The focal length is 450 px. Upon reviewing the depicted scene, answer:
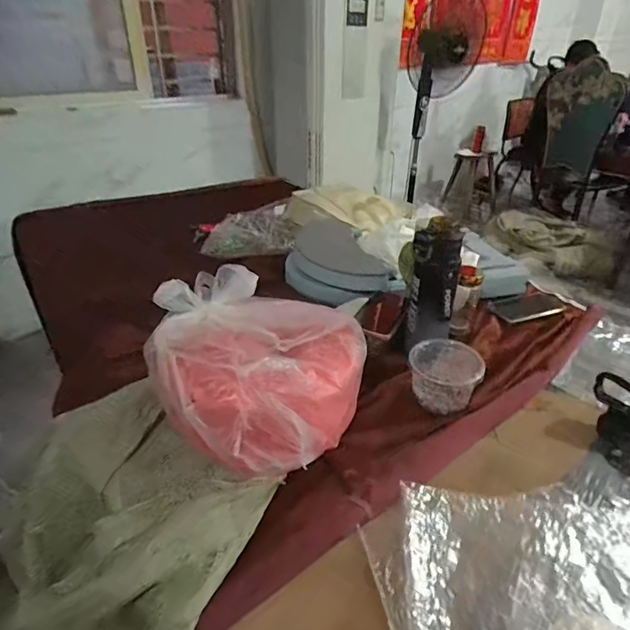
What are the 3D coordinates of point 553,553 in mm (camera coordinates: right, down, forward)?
(273, 274, 521)

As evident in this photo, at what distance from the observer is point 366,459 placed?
623mm

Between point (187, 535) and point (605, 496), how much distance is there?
52.2 cm

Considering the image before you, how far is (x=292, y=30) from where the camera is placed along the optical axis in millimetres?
1933

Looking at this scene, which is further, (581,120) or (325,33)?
(581,120)

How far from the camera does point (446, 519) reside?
0.551 m

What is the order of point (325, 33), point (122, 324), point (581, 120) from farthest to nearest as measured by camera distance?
point (581, 120), point (325, 33), point (122, 324)

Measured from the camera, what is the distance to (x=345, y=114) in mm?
2030

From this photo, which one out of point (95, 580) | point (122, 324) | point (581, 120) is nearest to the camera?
point (95, 580)

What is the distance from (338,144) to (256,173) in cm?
47.5

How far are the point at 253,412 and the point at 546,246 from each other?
7.014ft

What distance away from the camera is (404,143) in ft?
8.473

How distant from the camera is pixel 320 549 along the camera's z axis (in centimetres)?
53.1

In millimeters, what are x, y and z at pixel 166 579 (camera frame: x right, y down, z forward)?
(-163, 289, 496)

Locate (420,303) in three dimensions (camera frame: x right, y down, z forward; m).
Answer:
(0.180, -0.019, 0.772)

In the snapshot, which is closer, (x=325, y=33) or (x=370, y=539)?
(x=370, y=539)

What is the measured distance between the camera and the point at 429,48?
202.8 centimetres

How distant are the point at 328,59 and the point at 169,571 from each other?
1.887 meters

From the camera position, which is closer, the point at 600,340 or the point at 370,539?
the point at 370,539

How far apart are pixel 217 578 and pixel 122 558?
11.8 centimetres

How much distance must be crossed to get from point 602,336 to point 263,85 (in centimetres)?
179.8

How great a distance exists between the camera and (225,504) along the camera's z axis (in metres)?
0.530

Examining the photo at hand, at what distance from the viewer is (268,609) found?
46.7 centimetres
